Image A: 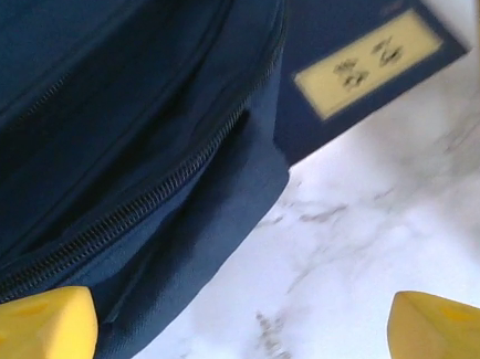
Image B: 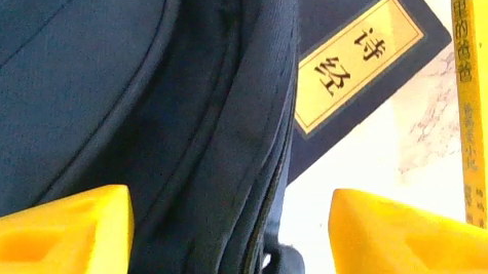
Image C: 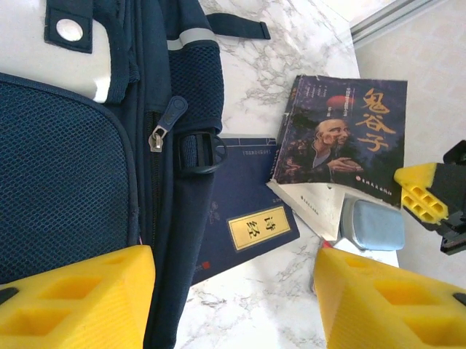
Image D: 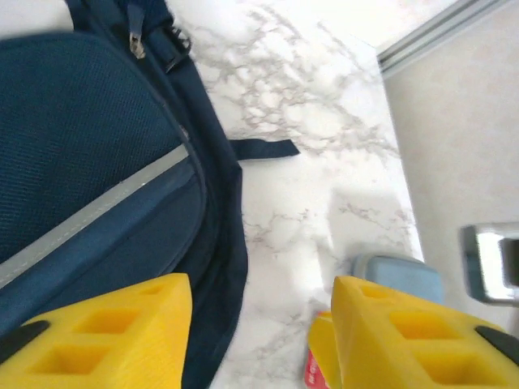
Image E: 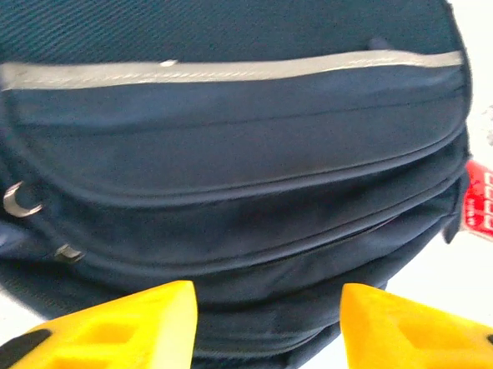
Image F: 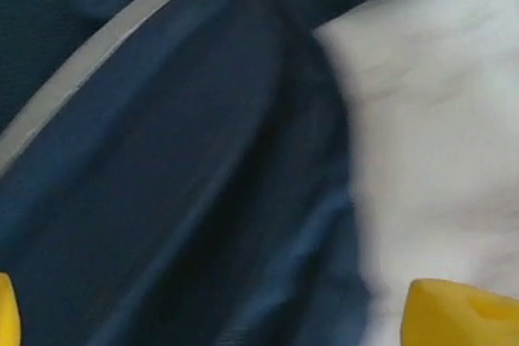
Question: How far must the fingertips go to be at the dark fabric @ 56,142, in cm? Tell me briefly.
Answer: The dark fabric @ 56,142 sits 10.1cm from the gripper's fingertips.

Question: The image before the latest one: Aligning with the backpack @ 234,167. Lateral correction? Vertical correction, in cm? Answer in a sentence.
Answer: Aiming the tool tip at the backpack @ 234,167 without moving forward requires 1.5cm left and 1.8cm up.

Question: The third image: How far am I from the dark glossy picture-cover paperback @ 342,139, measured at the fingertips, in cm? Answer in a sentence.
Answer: The Euclidean distance from the gripper fingertips to the dark glossy picture-cover paperback @ 342,139 is 29.3cm.

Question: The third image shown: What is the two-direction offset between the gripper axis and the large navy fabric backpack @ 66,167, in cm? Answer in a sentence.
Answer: The planar move that aligns the end effector with the large navy fabric backpack @ 66,167 is 9.1cm left and 0.1cm up.

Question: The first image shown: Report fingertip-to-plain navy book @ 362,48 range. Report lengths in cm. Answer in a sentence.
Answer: The straight-line distance between the gripper tips and the plain navy book @ 362,48 is 21.0cm.

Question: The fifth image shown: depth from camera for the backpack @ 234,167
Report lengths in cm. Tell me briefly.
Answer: In camera coordinates, the backpack @ 234,167 has a depth of 13.5cm.

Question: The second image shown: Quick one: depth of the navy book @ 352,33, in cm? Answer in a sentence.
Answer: From where the picture was taken, the navy book @ 352,33 is about 21.4cm away.

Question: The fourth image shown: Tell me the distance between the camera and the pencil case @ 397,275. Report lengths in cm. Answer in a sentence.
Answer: As far as I can tell, the pencil case @ 397,275 is 41.4cm from the camera.

